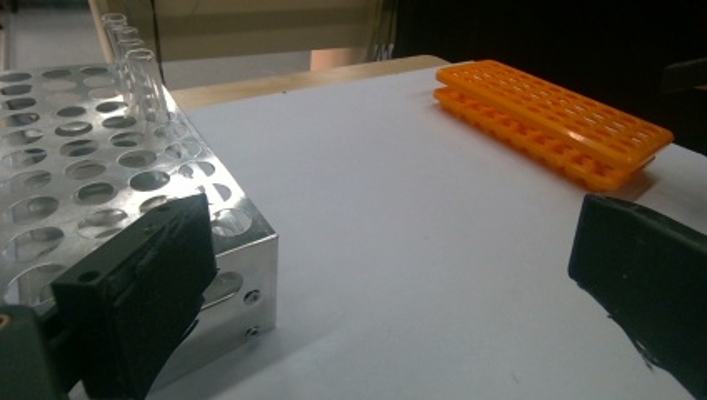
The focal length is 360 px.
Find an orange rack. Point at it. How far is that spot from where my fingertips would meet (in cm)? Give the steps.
Where the fingertips would meet: at (386, 220), depth: about 11.2 cm
Orange rack: at (591, 140), depth: about 34.3 cm
Ahead = object depth - fingertip depth = 34.3 - 11.2 = 23.1 cm
Right of the fingertips: about 21.8 cm
Down from the fingertips: about -6.2 cm
Distance = sqrt(ahead^2 + right^2 + down^2) = sqrt(23.1^2 + 21.8^2 + (-6.2)^2) = 32.4 cm
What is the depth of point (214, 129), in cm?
36.6
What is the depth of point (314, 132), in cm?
38.9
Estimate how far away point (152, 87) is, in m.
0.24
